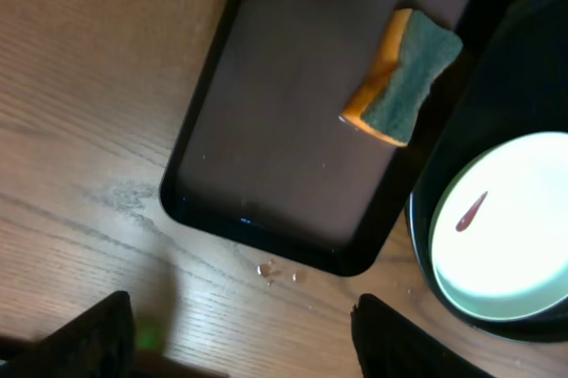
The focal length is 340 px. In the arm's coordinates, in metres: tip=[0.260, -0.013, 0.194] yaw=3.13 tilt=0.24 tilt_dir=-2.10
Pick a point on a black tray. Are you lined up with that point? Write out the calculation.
Black tray: pixel (518, 103)
Going straight down, the gripper lands at: (214, 171)
Gap right in the image ≈ 0.270 m
Gap up in the image ≈ 0.061 m
Image right, in the arm's axes = (cos(yaw), sin(yaw)) = (cos(3.13), sin(3.13)) = (-1.000, 0.012)
Image up, in the arm's axes = (-sin(yaw), cos(yaw)) = (-0.012, -1.000)
Move = gap right × image right + gap up × image up = 0.270 × (-1.000, 0.012) + 0.061 × (-0.012, -1.000) = (-0.271, -0.058) m
Goal = tip + move = (0.260, -0.013) + (-0.271, -0.058) = (-0.011, -0.071) m
Length of the move = √((-0.271)² + (-0.058)²) = 0.277 m
Lined up (within 0.02 m)? 0.277 ≥ 0.02, so no
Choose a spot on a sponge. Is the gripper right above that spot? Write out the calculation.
Sponge: pixel (420, 48)
Going straight down, the gripper lands at: (214, 171)
Gap right in the image ≈ 0.152 m
Gap up in the image ≈ 0.098 m
Image right, in the arm's axes = (cos(yaw), sin(yaw)) = (cos(3.13), sin(3.13)) = (-1.000, 0.012)
Image up, in the arm's axes = (-sin(yaw), cos(yaw)) = (-0.012, -1.000)
Move = gap right × image right + gap up × image up = 0.152 × (-1.000, 0.012) + 0.098 × (-0.012, -1.000) = (-0.153, -0.096) m
Goal = tip + move = (0.260, -0.013) + (-0.153, -0.096) = (0.107, -0.109) m
Length of the move = √((-0.153)² + (-0.096)²) = 0.181 m
Lined up (within 0.02 m)? 0.181 ≥ 0.02, so no
